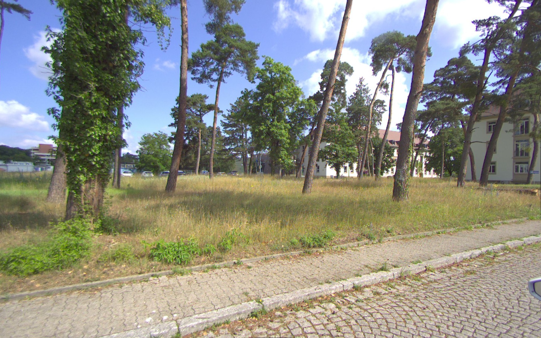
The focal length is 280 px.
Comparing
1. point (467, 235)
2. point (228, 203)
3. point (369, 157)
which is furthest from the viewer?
point (369, 157)

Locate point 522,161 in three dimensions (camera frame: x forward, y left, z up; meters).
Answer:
(45.60, -41.02, 1.46)

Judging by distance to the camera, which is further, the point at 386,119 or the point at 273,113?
the point at 273,113

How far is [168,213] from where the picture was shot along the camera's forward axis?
22.4 feet

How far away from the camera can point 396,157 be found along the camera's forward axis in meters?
11.0

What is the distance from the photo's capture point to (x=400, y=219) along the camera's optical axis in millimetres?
7532

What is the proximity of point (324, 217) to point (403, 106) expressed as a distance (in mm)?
6499

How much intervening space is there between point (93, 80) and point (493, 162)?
60901mm

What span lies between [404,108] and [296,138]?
32516 millimetres

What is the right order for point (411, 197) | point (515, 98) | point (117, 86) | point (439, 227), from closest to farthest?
1. point (117, 86)
2. point (439, 227)
3. point (411, 197)
4. point (515, 98)

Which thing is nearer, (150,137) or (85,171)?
(85,171)

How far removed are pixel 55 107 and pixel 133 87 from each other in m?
1.33

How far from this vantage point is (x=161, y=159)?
209 ft

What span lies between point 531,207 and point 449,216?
572cm

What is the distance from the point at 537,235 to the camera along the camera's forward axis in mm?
7311

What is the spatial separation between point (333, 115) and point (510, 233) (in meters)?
43.2

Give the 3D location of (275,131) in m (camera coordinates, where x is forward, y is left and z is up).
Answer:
(39.92, -0.49, 5.45)

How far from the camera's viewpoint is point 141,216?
21.5 ft

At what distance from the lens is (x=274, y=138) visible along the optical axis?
45.2m

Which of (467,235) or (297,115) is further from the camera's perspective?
(297,115)

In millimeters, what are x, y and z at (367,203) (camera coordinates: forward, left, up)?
(10240, -3505, -1166)

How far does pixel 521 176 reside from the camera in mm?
45501

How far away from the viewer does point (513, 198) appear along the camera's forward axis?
11.7 meters
